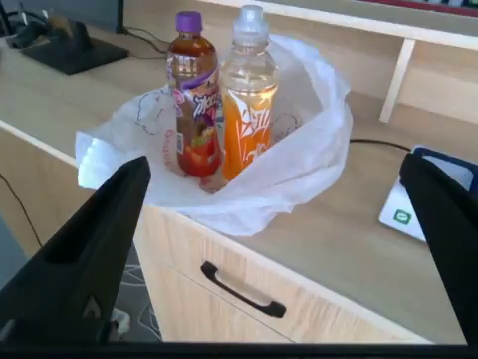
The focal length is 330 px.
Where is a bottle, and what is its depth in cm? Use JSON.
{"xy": [249, 69], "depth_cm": 31.4}
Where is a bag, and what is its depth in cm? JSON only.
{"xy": [296, 170], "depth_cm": 31.9}
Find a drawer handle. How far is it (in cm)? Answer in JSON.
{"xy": [273, 309], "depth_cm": 39.5}
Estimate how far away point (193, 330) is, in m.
0.627
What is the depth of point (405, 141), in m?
0.550
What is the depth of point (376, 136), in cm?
55.9
